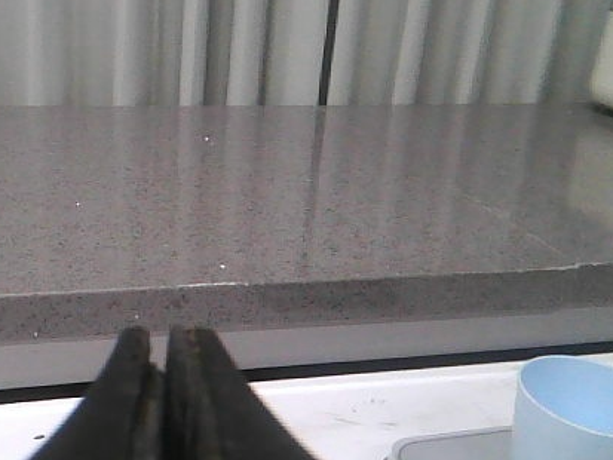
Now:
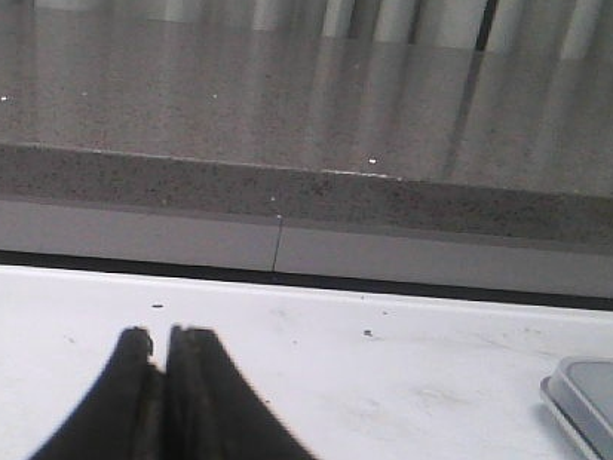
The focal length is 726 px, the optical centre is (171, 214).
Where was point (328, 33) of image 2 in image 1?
[185, 102]
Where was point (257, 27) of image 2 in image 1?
[117, 103]
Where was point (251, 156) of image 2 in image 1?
[112, 279]
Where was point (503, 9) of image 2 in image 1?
[338, 67]
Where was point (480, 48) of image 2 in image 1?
[322, 100]
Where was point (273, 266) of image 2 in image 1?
hidden
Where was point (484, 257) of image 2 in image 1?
[331, 337]
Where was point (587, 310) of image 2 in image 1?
[423, 370]
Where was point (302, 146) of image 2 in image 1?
[159, 257]
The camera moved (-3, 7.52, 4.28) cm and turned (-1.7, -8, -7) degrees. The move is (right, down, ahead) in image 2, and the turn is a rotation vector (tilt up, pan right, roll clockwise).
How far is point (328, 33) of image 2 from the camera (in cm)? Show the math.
Same point in image 1: (185, 102)
Lens distortion: small
With the camera's turn undone = (185, 102) rotated by (1.7, 8, 7) degrees = (303, 87)
Parallax in y = 87 - 33 = 54 px
Pixels from centre = 87 - 214 = -127 px
Depth = (focal length · move down - pixels from centre · move ahead) / parallax = (726 · 7.52 - (-127) · 4.28) / 54 = (5459.52 - (-543.56)) / 54 = 6003.08 / 54 = 111.2 cm
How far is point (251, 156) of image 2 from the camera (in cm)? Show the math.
Same point in image 1: (112, 279)
Lens distortion: small
With the camera's turn undone = (112, 279) rotated by (1.7, 8, 7) degrees = (207, 256)
Parallax in y = 256 - 156 = 100 px
Pixels from centre = 256 - 214 = 42 px
Depth = (focal length · move down - pixels from centre · move ahead) / parallax = (726 · 7.52 - 42 · 4.28) / 100 = (5459.52 - 179.76) / 100 = 5279.76 / 100 = 52.8 cm
